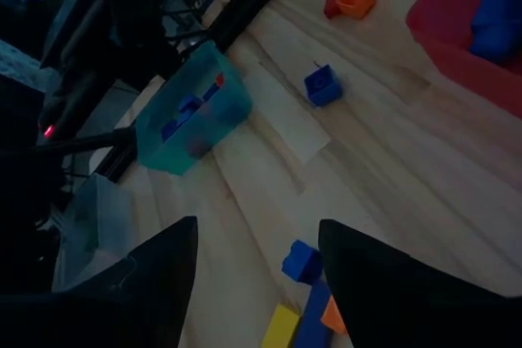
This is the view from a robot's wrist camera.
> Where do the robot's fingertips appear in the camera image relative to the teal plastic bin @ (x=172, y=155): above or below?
below
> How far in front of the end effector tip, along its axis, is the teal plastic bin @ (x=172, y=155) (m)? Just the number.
0.346
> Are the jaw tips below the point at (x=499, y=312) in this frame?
no
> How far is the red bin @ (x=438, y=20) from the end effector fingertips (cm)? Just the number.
25.9
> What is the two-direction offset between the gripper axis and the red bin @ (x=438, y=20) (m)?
right 0.157, up 0.085
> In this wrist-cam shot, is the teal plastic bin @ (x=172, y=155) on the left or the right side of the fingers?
left
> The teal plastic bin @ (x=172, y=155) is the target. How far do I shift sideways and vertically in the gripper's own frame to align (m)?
left 0.097, down 0.077
